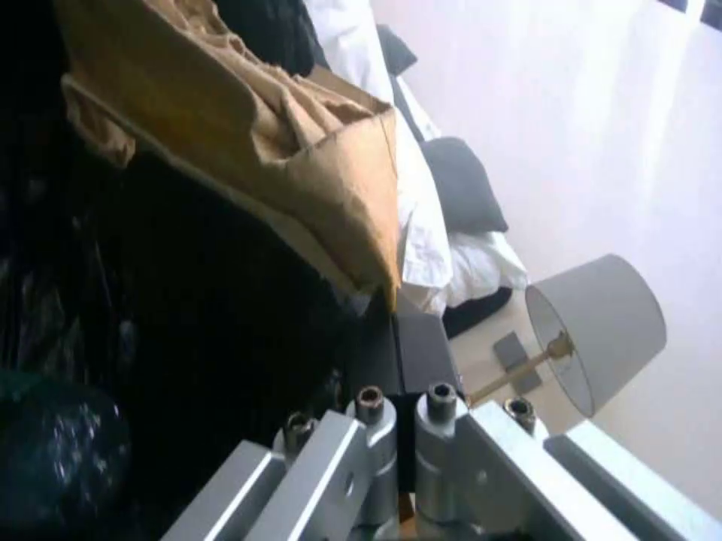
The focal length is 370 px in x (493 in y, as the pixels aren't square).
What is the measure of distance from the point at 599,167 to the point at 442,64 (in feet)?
3.31

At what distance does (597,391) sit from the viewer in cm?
96.3

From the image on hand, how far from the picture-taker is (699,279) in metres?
1.22

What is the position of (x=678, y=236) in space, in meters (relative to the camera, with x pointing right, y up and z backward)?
(1.127, 0.079, -1.296)

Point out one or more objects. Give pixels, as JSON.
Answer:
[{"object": "brown sheet", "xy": [248, 150]}]

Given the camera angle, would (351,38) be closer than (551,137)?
Yes

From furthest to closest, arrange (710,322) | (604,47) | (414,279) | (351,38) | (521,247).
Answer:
(604,47) → (521,247) → (710,322) → (414,279) → (351,38)

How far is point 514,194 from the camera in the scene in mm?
1621

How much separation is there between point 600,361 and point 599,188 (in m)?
0.76

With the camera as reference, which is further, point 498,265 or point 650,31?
point 650,31

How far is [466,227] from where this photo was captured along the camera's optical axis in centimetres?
132.1

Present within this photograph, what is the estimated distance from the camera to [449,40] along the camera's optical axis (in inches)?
88.50

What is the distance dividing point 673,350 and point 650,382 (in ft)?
0.37

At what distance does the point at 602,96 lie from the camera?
65.60 inches

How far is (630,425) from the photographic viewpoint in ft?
3.67

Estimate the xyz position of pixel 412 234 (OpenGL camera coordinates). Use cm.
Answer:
(13.4, 6.1, -95.8)

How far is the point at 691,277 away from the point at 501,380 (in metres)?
0.73

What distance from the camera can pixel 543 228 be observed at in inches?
59.34
